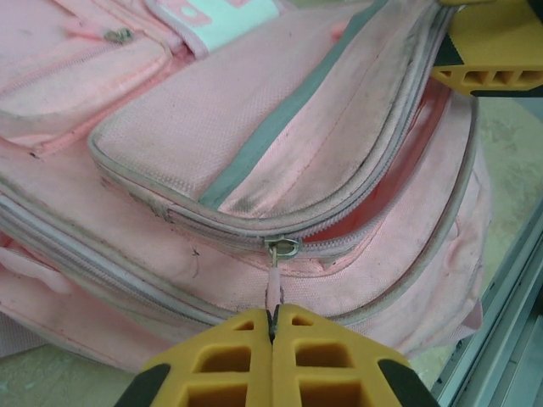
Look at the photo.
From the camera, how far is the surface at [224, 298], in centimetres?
13.0 cm
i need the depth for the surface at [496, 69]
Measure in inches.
5.7 in
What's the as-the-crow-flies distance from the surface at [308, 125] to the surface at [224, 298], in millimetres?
80 mm
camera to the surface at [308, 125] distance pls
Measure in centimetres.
14.3 cm
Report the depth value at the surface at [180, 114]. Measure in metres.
0.156 m
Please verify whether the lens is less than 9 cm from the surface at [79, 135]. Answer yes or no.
No
